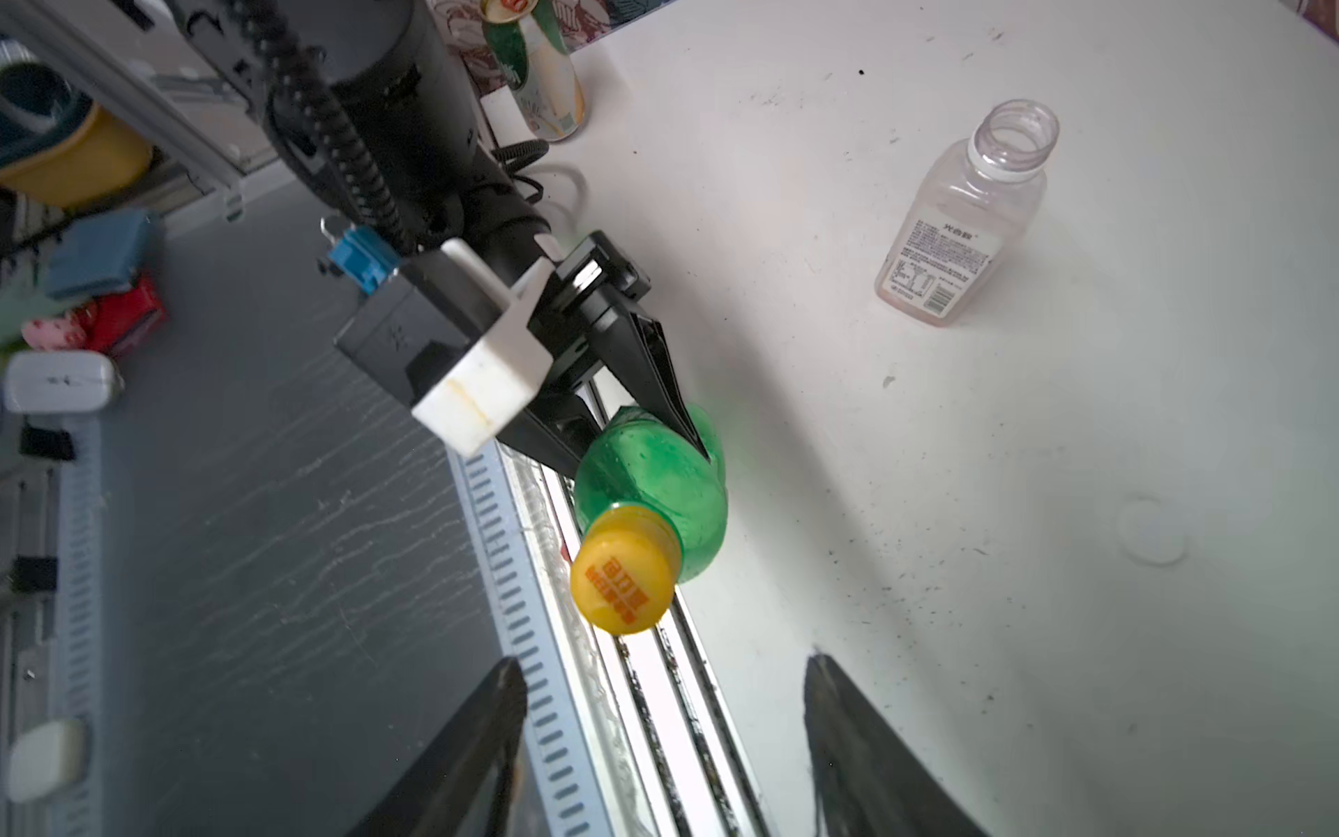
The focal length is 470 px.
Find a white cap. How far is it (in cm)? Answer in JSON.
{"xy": [1152, 535], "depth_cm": 32.0}
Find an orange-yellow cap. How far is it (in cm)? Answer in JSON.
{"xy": [623, 579], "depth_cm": 12.5}
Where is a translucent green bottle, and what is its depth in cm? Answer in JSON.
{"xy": [651, 487], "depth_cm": 16.7}
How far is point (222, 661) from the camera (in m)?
0.380
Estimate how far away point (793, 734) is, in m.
0.317
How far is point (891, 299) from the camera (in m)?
0.387
